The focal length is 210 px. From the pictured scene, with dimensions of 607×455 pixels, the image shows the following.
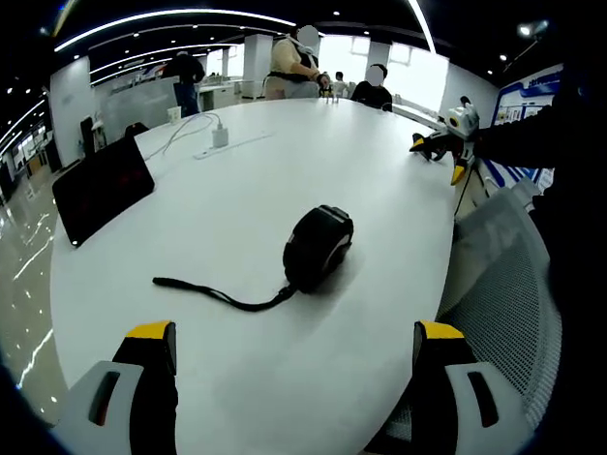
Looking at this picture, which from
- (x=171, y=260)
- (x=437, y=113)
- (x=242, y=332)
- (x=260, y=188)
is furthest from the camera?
(x=437, y=113)

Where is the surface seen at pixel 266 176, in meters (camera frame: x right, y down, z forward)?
(-0.078, -0.108, 0.423)

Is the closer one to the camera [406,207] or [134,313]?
[134,313]

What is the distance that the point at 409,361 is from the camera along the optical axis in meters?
0.181

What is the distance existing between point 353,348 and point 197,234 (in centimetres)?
26.5

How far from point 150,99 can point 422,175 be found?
131.2 cm

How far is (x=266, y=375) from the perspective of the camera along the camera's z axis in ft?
0.526

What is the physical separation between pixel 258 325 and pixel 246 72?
664.4 cm

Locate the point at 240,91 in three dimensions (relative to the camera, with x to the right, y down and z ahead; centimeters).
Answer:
(-176.2, -386.4, 469.6)

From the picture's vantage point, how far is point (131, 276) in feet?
0.688

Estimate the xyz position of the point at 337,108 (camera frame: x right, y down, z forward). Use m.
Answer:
(0.233, -0.808, 1.220)

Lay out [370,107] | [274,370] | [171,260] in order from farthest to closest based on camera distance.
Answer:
[370,107] > [171,260] > [274,370]

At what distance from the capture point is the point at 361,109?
1.375m

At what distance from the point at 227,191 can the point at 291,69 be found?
1429 mm

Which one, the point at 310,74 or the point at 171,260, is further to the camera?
the point at 310,74

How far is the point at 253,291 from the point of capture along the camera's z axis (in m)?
0.229

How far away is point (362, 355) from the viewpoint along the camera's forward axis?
18.6cm

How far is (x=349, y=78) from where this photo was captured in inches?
173.60

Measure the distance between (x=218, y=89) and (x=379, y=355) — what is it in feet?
12.702

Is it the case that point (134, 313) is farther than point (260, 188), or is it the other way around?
point (260, 188)

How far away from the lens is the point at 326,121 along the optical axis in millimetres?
865

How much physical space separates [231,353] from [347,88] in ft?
17.395

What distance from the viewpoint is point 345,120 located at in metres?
0.951
